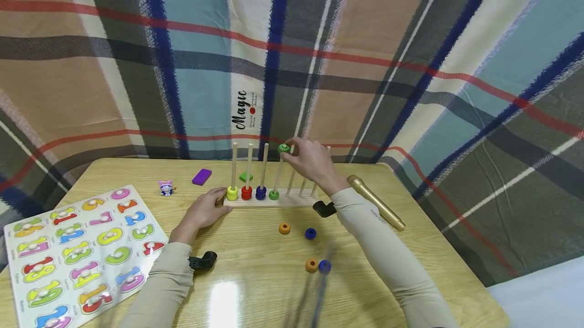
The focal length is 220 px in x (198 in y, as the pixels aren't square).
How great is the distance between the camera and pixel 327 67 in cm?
55.6

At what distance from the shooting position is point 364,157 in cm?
82.8

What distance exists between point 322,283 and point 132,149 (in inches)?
26.95

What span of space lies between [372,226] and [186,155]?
0.61m

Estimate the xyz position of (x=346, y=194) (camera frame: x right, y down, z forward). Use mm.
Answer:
(89, 62, 398)

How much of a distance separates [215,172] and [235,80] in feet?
1.00

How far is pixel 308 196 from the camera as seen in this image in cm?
65.4

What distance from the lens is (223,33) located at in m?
0.49

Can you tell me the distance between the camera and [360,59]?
0.56 metres

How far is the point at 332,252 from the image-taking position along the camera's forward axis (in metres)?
0.53

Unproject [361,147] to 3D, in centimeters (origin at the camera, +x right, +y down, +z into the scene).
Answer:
(23.5, -6.9, 79.7)

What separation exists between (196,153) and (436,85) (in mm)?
737

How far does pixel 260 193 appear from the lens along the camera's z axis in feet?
1.98

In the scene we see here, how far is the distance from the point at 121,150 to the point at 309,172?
2.042 feet

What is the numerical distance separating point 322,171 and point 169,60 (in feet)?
1.48

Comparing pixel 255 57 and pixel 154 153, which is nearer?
pixel 255 57

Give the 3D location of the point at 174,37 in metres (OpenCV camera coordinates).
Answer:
(-0.269, -0.308, 0.473)

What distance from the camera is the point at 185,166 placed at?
673 millimetres

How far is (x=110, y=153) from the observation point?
0.67 meters

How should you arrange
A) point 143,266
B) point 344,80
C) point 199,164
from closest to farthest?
1. point 143,266
2. point 344,80
3. point 199,164

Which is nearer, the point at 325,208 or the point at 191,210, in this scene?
the point at 325,208

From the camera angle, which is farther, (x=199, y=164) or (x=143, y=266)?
(x=199, y=164)

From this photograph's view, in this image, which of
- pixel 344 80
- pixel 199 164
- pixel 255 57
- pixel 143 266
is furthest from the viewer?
pixel 199 164
